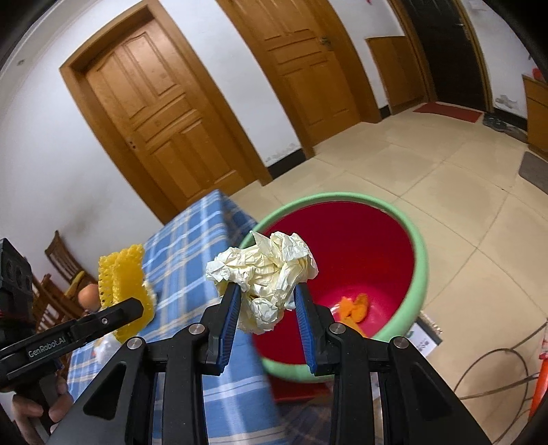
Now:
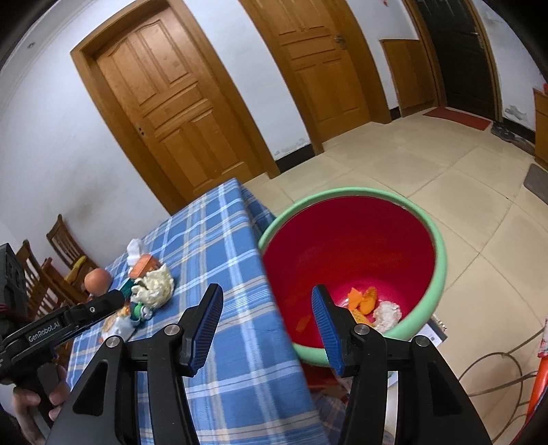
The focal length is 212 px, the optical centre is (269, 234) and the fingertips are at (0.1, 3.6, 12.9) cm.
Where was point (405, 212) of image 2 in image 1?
[385, 216]
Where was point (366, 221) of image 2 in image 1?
[348, 226]
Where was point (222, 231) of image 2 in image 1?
[201, 244]
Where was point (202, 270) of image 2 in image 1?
[183, 285]
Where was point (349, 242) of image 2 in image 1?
[333, 249]
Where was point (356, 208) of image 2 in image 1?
[336, 214]
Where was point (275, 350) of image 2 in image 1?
[243, 365]
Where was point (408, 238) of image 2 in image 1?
[391, 242]
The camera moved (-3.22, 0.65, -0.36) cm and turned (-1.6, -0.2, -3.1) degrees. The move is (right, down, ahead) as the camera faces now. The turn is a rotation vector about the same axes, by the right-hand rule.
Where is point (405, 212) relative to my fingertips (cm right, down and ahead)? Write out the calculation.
Match in image 1: (385, 216)
Lens distortion: too large to triangulate
Depth ≈ 23.3 cm
Right of the camera ≈ 17.7 cm
Down from the camera ≈ -2.8 cm
From the fingertips = (right, down, depth) − fingertips = (17.7, -2.8, 23.3) − (0.1, 3.6, 12.9) = (17.6, -6.4, 10.4) cm
Would the fingertips close on that exact spot? no
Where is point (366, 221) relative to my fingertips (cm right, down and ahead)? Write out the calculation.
Match in image 1: (348, 226)
Lens distortion: too large to triangulate
Depth ≈ 30.7 cm
Right of the camera ≈ 15.2 cm
Down from the camera ≈ -2.0 cm
From the fingertips = (right, down, depth) − fingertips = (15.2, -2.0, 30.7) − (0.1, 3.6, 12.9) = (15.1, -5.6, 17.8) cm
Would the fingertips close on that exact spot? no
